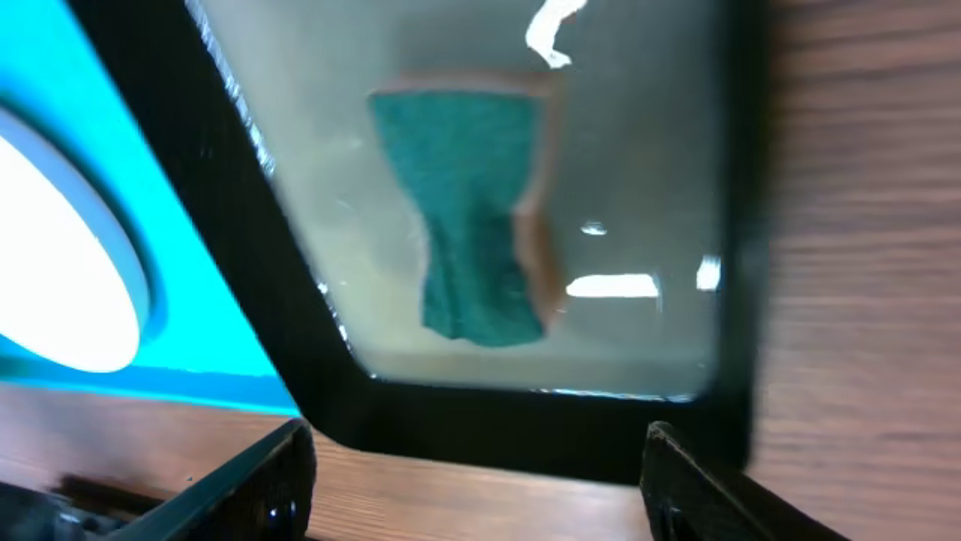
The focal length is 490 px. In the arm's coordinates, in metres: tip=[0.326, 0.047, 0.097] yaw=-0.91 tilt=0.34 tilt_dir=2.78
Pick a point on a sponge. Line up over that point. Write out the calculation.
Sponge: at (473, 211)
Where the gripper would land: (560, 212)
Gap right in the picture ≈ -0.032 m
Gap up in the picture ≈ -0.003 m
Picture right, in the arm's axes = (cos(yaw), sin(yaw)) = (cos(-0.91), sin(-0.91)) = (0.614, -0.790)
Picture up, in the arm's axes = (-sin(yaw), cos(yaw)) = (0.790, 0.614)
Move = gap right * picture right + gap up * picture up = -0.032 * (0.614, -0.790) + (-0.003) * (0.790, 0.614) = (-0.022, 0.023) m
Goal = tip + move = (0.326, 0.047) + (-0.022, 0.023) = (0.304, 0.070) m
Distance to move = sqrt((-0.022)^2 + 0.023^2) = 0.032 m
Already lined up (within 0.02 m)? 0.032 >= 0.02, so no
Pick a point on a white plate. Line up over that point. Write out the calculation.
White plate: at (62, 257)
Where the gripper would land: (560, 212)
Gap right in the picture ≈ -0.284 m
Gap up in the picture ≈ -0.072 m
Picture right, in the arm's axes = (cos(yaw), sin(yaw)) = (cos(-0.91), sin(-0.91)) = (0.614, -0.790)
Picture up, in the arm's axes = (-sin(yaw), cos(yaw)) = (0.790, 0.614)
Move = gap right * picture right + gap up * picture up = -0.284 * (0.614, -0.790) + (-0.072) * (0.790, 0.614) = (-0.231, 0.180) m
Goal = tip + move = (0.326, 0.047) + (-0.231, 0.180) = (0.095, 0.227) m
Distance to move = sqrt((-0.231)^2 + 0.180^2) = 0.293 m
Already lined up (within 0.02 m)? 0.293 >= 0.02, so no
